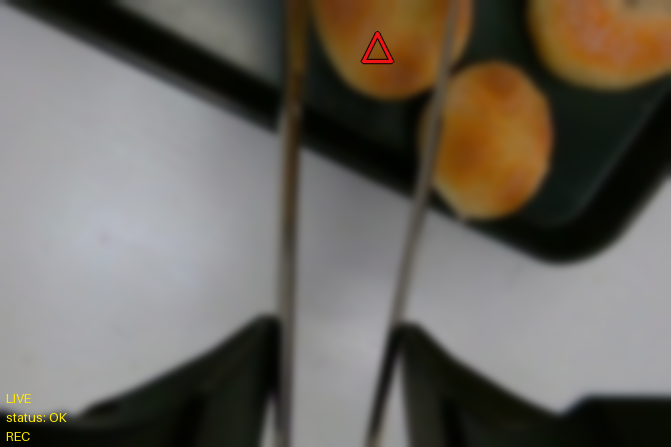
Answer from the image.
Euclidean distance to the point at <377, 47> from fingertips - 11 centimetres
